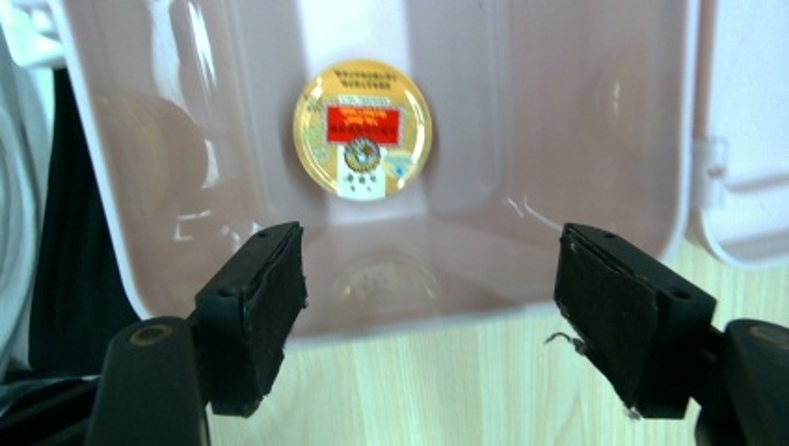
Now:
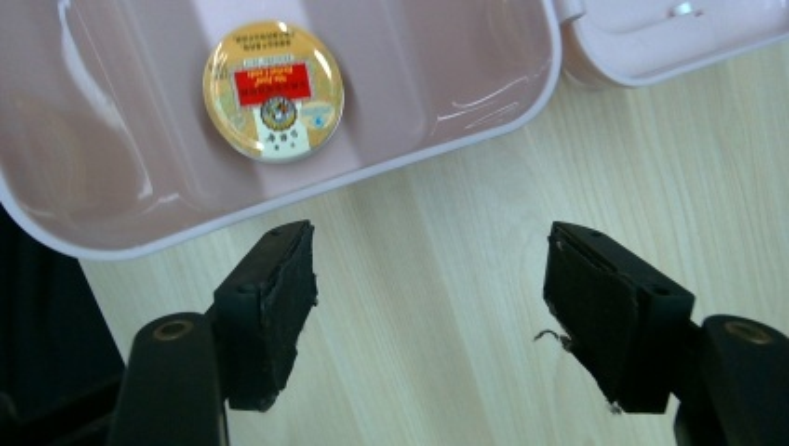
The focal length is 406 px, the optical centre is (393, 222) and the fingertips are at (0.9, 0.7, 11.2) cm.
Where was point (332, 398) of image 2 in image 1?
[347, 416]
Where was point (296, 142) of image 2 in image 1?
[373, 186]
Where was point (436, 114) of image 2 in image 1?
[508, 194]
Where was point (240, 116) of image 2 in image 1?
[325, 151]
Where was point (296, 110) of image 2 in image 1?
[380, 156]
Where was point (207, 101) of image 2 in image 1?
[295, 129]
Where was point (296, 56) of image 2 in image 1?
[393, 102]
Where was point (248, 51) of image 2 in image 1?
[346, 87]
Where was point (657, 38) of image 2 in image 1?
[779, 204]
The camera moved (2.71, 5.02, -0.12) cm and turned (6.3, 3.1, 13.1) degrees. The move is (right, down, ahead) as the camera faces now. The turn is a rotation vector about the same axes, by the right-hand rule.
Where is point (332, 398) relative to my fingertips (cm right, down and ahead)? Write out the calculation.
Match in image 1: (347, 416)
Lens distortion: small
Corrected for the turn = (347, 416) rotated by (-6.3, -3.1, -13.1) degrees = (375, 483)
Parallax in y = 483 - 398 = 85 px
Pixels from centre = 483 - 222 = 261 px
Depth = (focal length * move down - pixels from centre * move ahead) / parallax = (406 * 5.02 - 261 * (-0.12)) / 85 = (2038.12 - (-31.32)) / 85 = 2069.44 / 85 = 24.3 cm
Right of the camera = (x - centre x) * depth / focal length = (332 - 393) * 24.3 / 406 = -3.7 cm
Down from the camera = (y - centre y) * depth / focal length = (398 - 222) * 24.3 / 406 = 10.5 cm
Offset = (right, down, depth) - fingertips = (-3.7, 10.5, 24.3) - (0.9, 0.7, 11.2) = (-4.6, 9.8, 13.1) cm
Between the fingers? no
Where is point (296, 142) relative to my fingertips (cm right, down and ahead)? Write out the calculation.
Match in image 1: (373, 186)
Lens distortion: small
Corrected for the turn = (373, 186) rotated by (-6.3, -3.1, -13.1) degrees = (349, 238)
Parallax in y = 238 - 142 = 96 px
Pixels from centre = 238 - 222 = 16 px
Depth = (focal length * move down - pixels from centre * move ahead) / parallax = (406 * 5.02 - 16 * (-0.12)) / 96 = (2038.12 - (-1.92)) / 96 = 2040.04 / 96 = 21.3 cm
Right of the camera = (x - centre x) * depth / focal length = (296 - 393) * 21.3 / 406 = -5.1 cm
Down from the camera = (y - centre y) * depth / focal length = (142 - 222) * 21.3 / 406 = -4.2 cm
Offset = (right, down, depth) - fingertips = (-5.1, -4.2, 21.3) - (0.9, 0.7, 11.2) = (-6.0, -4.9, 10.1) cm
Between the fingers? no
